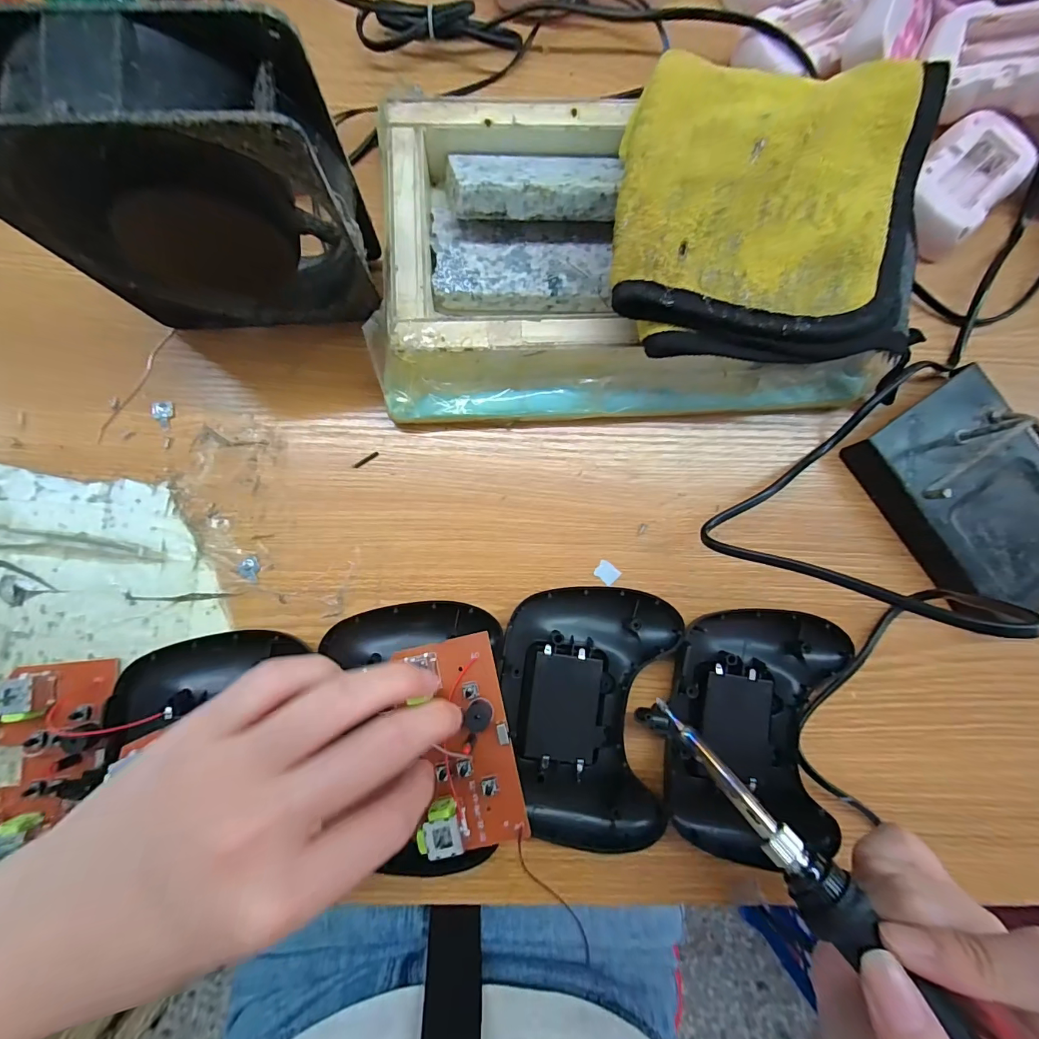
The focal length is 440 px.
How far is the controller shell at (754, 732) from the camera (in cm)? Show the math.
Endpoints: (759, 608), (760, 869)
Real size: about 13.5 cm
Apparent size = sqrt((760 - 759)^2 + (869 - 608)^2) = 261 px
Depth = focal length * real size / apparent size = 440 * 13.5 / 261 = 22.8 cm
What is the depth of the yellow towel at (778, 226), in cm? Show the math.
Endpoints: (615, 207), (913, 207)
Real size: about 13.7 cm
Apparent size = 913 - 615 = 298 px
Depth = focal length * real size / apparent size = 440 * 13.7 / 298 = 20.2 cm
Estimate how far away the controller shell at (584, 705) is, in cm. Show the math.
Endpoints: (591, 587), (591, 852)
Real size: about 13.7 cm
Apparent size = 852 - 587 = 265 px
Depth = focal length * real size / apparent size = 440 * 13.7 / 265 = 22.7 cm
